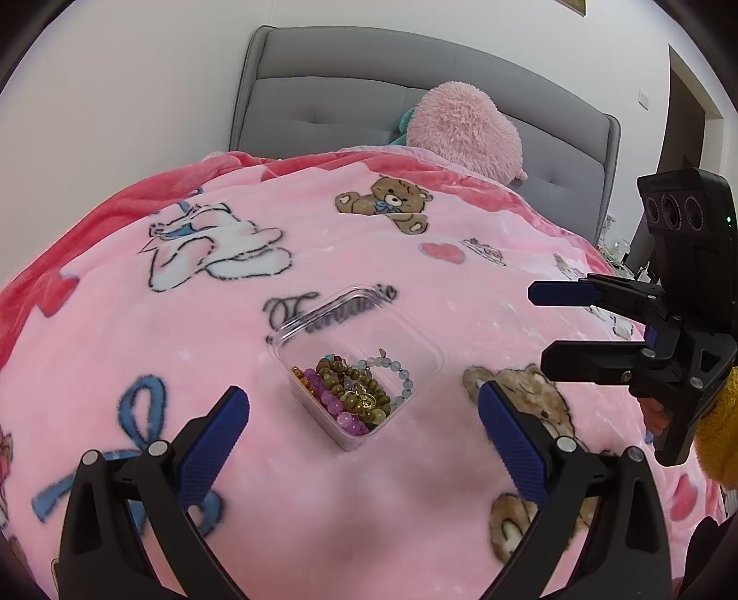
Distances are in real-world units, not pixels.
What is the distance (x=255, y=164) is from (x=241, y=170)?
0.107 m

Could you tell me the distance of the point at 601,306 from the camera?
0.492 feet

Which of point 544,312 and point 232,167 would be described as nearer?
point 544,312

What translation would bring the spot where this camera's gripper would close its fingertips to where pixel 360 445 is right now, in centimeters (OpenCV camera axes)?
(-0.4, 6.7, 6.7)

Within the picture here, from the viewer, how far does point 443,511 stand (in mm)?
161

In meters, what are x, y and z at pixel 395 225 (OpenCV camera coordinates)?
(0.054, -0.152, 0.489)

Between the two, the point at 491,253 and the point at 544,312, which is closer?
the point at 544,312

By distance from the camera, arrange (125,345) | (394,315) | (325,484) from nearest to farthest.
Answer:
(325,484), (125,345), (394,315)

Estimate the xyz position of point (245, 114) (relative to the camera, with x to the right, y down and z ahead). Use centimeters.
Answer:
(-45.9, -74.8, 82.3)

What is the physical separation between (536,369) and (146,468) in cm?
35.9

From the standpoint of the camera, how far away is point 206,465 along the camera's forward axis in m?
0.070

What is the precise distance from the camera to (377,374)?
254mm

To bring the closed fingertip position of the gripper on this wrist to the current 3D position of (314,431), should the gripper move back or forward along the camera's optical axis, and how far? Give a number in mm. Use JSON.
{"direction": "forward", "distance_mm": 68}

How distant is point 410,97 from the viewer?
0.763 meters

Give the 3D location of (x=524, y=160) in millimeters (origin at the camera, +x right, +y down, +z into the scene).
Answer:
(569, -536, 793)

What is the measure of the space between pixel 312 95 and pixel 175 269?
2.849 feet

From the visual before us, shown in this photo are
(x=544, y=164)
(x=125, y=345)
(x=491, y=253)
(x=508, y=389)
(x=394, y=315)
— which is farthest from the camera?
(x=544, y=164)

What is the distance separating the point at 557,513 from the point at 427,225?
1.754ft

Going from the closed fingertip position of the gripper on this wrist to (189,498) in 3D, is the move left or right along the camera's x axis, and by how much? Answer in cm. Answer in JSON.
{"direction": "left", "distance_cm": 4.9}

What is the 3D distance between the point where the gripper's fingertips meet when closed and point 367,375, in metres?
0.104

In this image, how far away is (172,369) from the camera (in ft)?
0.636

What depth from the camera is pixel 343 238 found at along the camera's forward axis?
42.0cm

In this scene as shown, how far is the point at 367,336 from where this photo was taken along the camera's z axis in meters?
0.284

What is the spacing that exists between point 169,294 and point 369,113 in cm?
86.8

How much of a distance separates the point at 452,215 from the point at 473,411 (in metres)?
0.458

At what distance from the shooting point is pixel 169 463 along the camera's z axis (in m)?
0.058

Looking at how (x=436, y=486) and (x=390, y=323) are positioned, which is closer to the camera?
(x=436, y=486)
